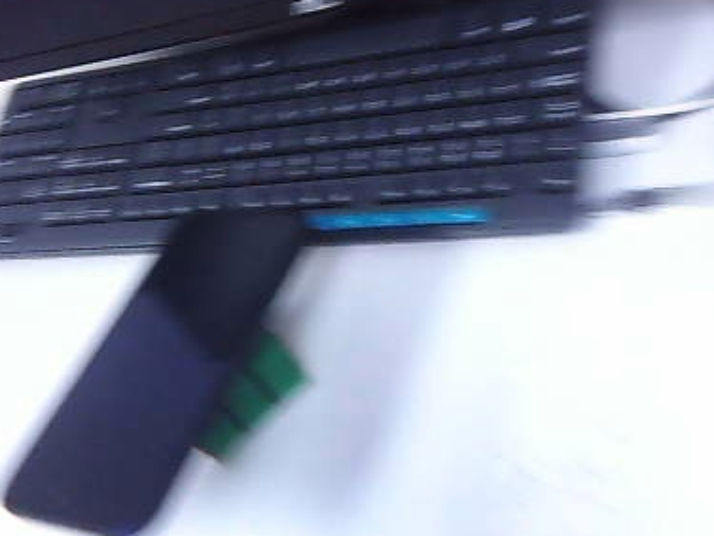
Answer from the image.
1. What depth would a depth sensor at the camera report for the green cube near (262, 377)?
40.4 cm
2. How far away from the viewer does the phone near (156, 370) sit?
37.4 cm
3. Which is the closer of the two, the surface at (209, 194) or the surface at (703, 408)?
The surface at (703, 408)
4. Depth of the surface at (428, 290) from the viewer?
43.3 cm
5. Is the surface at (578, 466) nearer the camera than the surface at (80, 273), or is it the reverse?
The surface at (578, 466)
6. whats closer to the camera the surface at (493, 29) or the surface at (107, 336)
The surface at (107, 336)
